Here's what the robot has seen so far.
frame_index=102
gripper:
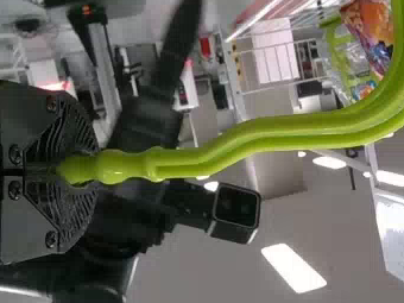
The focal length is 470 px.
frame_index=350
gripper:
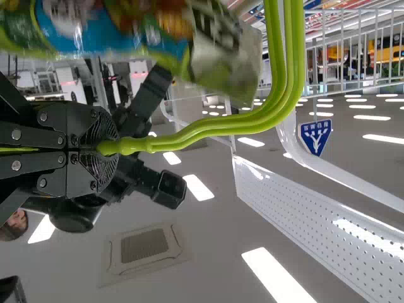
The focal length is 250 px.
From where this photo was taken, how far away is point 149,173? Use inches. 13.1 inches
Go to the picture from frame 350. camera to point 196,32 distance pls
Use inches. 6.7 inches
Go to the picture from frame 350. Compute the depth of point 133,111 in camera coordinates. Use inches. 12.6 inches
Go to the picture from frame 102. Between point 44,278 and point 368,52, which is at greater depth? point 368,52
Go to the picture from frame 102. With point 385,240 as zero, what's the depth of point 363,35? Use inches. -11.4 inches
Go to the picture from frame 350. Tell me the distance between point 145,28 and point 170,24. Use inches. 0.7 inches
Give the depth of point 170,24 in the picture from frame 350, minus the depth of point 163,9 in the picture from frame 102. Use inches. -185.7 inches
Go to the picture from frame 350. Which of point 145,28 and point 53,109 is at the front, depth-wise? point 53,109
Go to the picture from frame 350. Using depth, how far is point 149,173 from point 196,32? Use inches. 8.2 inches
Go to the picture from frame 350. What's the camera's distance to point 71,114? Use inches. 6.1 inches
